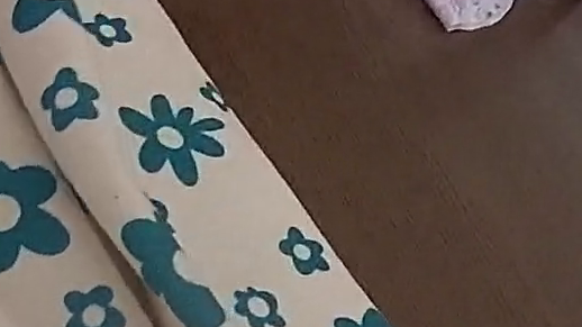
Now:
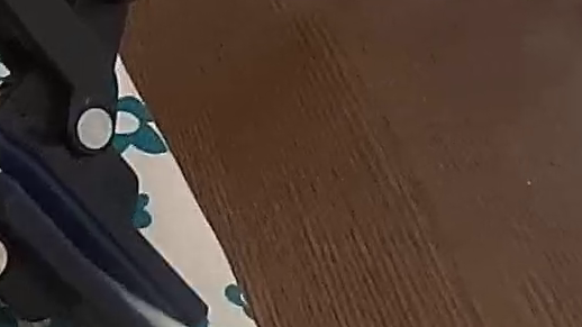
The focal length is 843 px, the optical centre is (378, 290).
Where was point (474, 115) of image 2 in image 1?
[555, 232]
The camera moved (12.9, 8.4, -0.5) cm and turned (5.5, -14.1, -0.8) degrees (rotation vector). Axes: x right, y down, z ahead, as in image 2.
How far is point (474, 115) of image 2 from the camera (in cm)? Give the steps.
Same point in image 1: (555, 232)
Lens distortion: small
Corrected for the turn = (555, 232) rotated by (-5.5, 14.1, 0.8) degrees = (788, 316)
Parallax in x = 788 − 474 = 314 px
Pixels from centre = 788 − 378 = 410 px
Depth = (focal length × move right − pixels from centre × move ahead) ÷ parallax = (843 × 12.9 − 410 × (-0.5)) ÷ 314 = (10874.7 − (-205)) ÷ 314 = 11079.7 ÷ 314 = 35.3 cm
